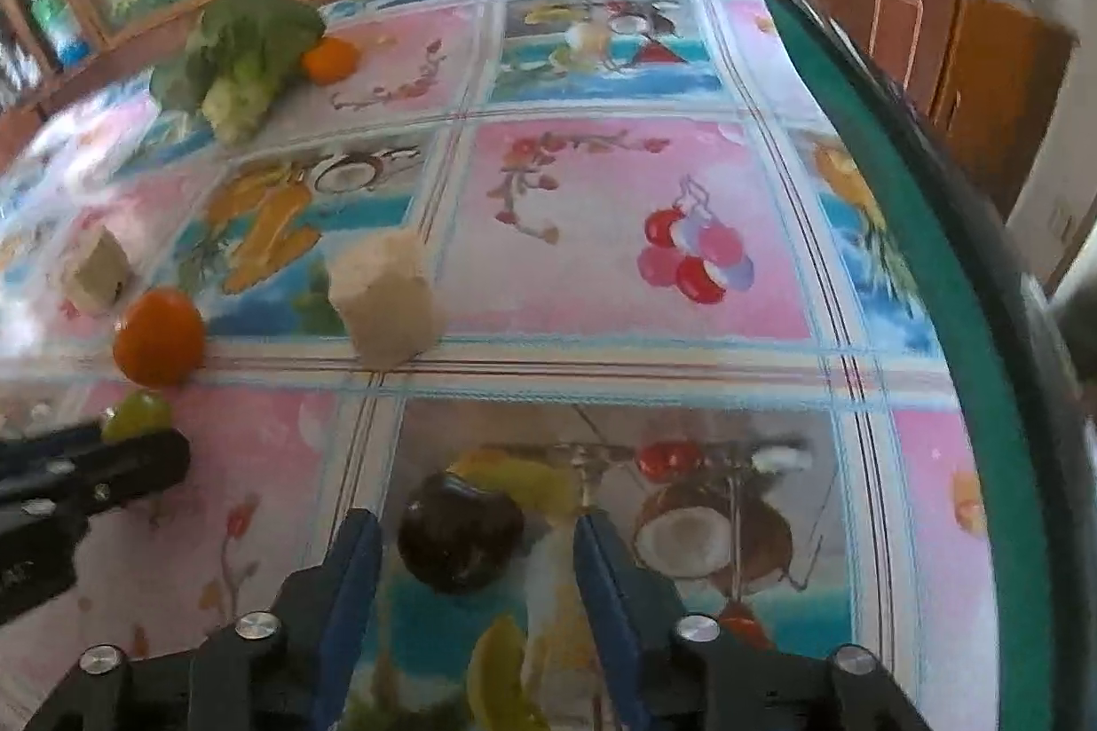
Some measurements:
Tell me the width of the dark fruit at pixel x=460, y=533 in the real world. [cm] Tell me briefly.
Just about 2.7 centimetres.
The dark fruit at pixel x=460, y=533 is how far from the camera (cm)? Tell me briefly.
11.3 centimetres.
